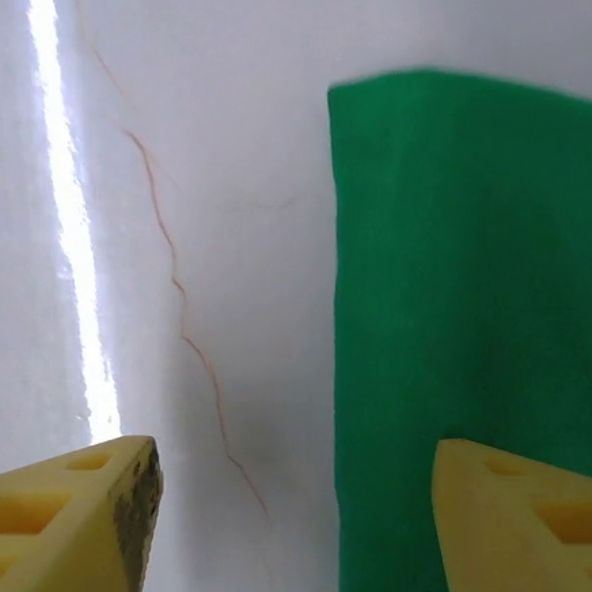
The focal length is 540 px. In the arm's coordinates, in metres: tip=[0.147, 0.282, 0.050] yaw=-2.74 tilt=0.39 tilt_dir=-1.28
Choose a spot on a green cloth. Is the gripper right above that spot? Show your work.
Green cloth: at (531, 298)
Where the gripper would land: (289, 402)
Error right in the picture ~ 0.052 m
Error up in the picture ~ 0.027 m
Picture right, in the arm's axes = (cos(yaw), sin(yaw)) = (cos(-2.74), sin(-2.74)) = (-0.920, -0.391)
Picture up, in the arm's axes = (-sin(yaw), cos(yaw)) = (0.391, -0.920)
Move = error right * picture right + error up * picture up = 0.052 * (-0.920, -0.391) + 0.027 * (0.391, -0.920) = (-0.037, -0.045) m
Goal = tip + move = (0.147, 0.282) + (-0.037, -0.045) = (0.110, 0.237) m
Length of the move = sqrt((-0.037)**2 + (-0.045)**2) = 0.058 m
Lined up (within 0.02 m)? 0.058 >= 0.02, so no
